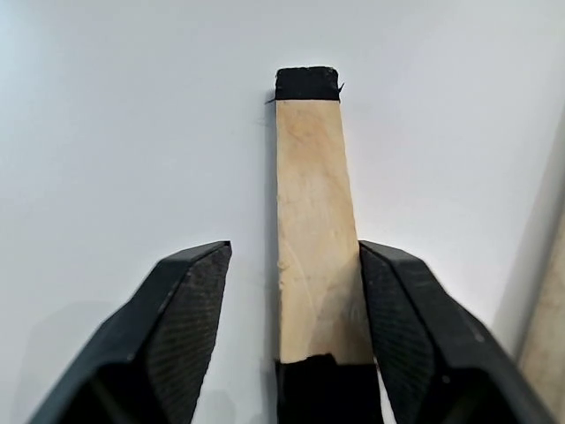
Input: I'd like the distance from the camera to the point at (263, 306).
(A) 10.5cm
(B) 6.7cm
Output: (A) 10.5cm
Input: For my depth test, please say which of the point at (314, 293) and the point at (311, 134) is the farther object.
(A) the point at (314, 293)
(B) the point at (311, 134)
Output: (B) the point at (311, 134)
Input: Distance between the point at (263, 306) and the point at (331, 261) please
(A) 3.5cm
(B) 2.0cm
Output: (A) 3.5cm
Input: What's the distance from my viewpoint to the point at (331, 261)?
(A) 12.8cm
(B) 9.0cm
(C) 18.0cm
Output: (B) 9.0cm
